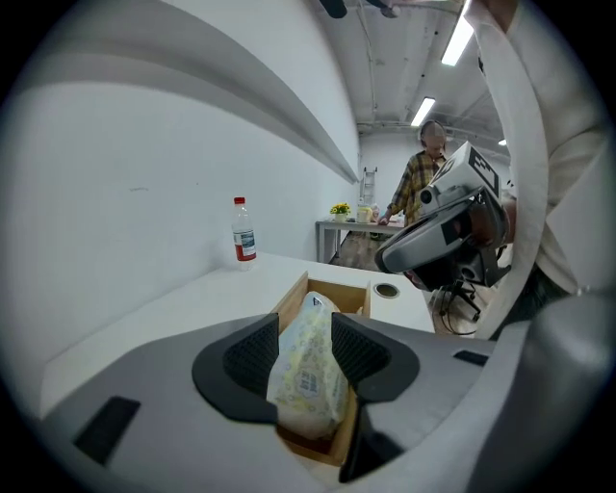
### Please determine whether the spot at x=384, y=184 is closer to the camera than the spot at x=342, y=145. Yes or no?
No.

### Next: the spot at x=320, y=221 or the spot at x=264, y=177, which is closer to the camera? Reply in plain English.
It looks like the spot at x=264, y=177 is nearer.

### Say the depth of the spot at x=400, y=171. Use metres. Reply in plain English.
I'd estimate 3.68 m.

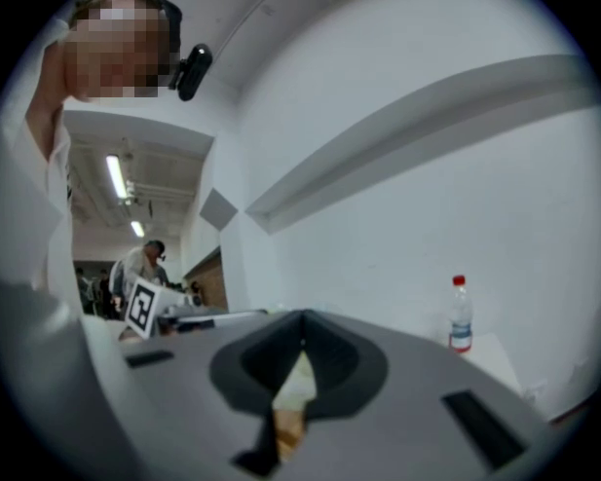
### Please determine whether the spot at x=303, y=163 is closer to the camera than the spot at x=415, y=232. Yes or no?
No.

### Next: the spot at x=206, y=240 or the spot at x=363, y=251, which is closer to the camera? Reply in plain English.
It looks like the spot at x=363, y=251 is nearer.

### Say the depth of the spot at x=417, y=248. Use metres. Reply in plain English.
I'd estimate 0.39 m.

